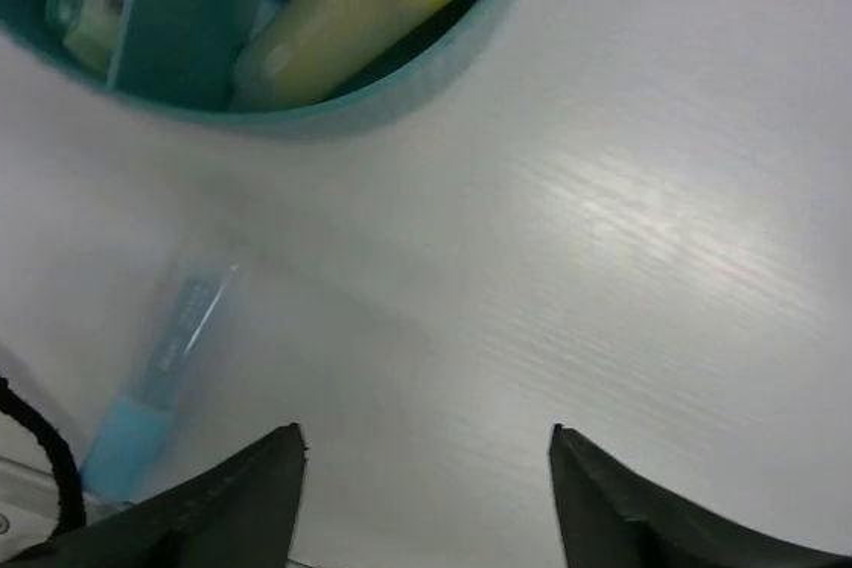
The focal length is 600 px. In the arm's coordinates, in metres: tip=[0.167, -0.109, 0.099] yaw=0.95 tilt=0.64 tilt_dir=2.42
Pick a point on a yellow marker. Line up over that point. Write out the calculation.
Yellow marker: pixel (318, 41)
Going straight down, the gripper lands at: (416, 359)
Gap right in the image ≈ -0.024 m
Gap up in the image ≈ 0.099 m
Image right, in the arm's axes = (cos(yaw), sin(yaw)) = (cos(0.95), sin(0.95)) = (0.582, 0.813)
Image up, in the arm's axes = (-sin(yaw), cos(yaw)) = (-0.813, 0.582)
Move = gap right * image right + gap up * image up = -0.024 * (0.582, 0.813) + 0.099 * (-0.813, 0.582) = (-0.094, 0.038) m
Goal = tip + move = (0.167, -0.109) + (-0.094, 0.038) = (0.073, -0.071) m
Distance to move = sqrt((-0.094)^2 + 0.038^2) = 0.101 m
Lined up before moving (within 0.02 m)? 0.101 >= 0.02, so no
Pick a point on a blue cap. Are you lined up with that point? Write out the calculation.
Blue cap: pixel (133, 434)
Going straight down, the gripper lands at: (416, 359)
Gap right in the image ≈ -0.111 m
Gap up in the image ≈ -0.025 m
Image right, in the arm's axes = (cos(yaw), sin(yaw)) = (cos(0.95), sin(0.95)) = (0.582, 0.813)
Image up, in the arm's axes = (-sin(yaw), cos(yaw)) = (-0.813, 0.582)
Move = gap right * image right + gap up * image up = -0.111 * (0.582, 0.813) + (-0.025) * (-0.813, 0.582) = (-0.044, -0.105) m
Goal = tip + move = (0.167, -0.109) + (-0.044, -0.105) = (0.123, -0.214) m
Distance to move = sqrt((-0.044)^2 + (-0.105)^2) = 0.114 m
Lined up (within 0.02 m)? 0.114 >= 0.02, so no
